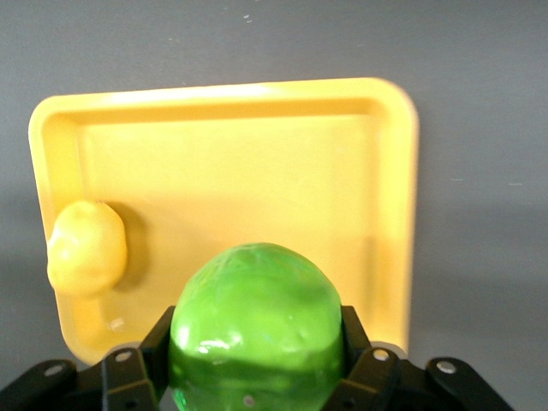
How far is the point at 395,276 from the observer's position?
0.261 metres

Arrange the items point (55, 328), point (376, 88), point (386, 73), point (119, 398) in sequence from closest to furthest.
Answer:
1. point (119, 398)
2. point (376, 88)
3. point (386, 73)
4. point (55, 328)

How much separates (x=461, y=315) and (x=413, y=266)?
0.201 feet

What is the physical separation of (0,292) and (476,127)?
1.672 ft

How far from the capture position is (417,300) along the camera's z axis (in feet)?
0.948

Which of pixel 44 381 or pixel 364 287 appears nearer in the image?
pixel 44 381

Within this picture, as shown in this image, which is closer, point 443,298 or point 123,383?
point 123,383

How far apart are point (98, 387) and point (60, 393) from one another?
0.037 ft

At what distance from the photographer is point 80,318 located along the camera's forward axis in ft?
1.053

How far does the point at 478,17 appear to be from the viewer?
239mm

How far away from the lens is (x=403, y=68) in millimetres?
254

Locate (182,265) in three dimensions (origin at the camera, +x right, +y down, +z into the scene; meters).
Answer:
(-0.091, 0.057, 0.322)

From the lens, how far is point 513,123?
0.815ft

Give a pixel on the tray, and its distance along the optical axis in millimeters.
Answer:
[232,98], 252 millimeters

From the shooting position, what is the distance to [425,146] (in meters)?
0.262

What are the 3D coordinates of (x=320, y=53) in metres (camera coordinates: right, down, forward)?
(0.035, -0.122, 0.263)

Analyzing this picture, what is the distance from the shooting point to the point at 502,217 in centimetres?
26.3

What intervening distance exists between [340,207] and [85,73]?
26.2cm
